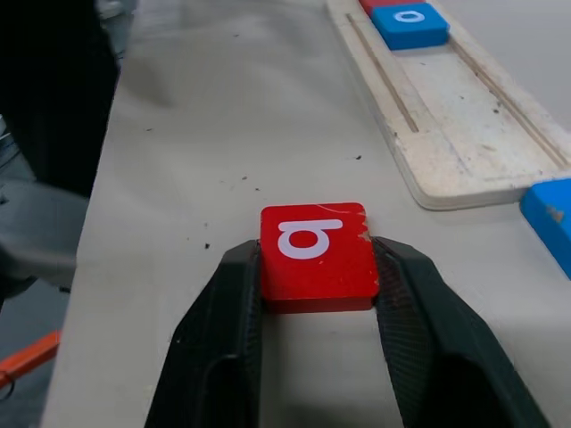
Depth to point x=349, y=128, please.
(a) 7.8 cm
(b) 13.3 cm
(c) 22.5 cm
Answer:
b
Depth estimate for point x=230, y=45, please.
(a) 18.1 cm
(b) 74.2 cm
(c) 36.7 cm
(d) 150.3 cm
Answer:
a
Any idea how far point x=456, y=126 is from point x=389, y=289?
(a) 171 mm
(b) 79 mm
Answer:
b
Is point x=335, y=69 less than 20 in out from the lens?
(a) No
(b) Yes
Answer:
b
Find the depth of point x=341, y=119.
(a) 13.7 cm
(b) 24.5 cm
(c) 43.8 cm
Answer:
a
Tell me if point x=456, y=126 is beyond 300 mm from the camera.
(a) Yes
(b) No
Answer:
b
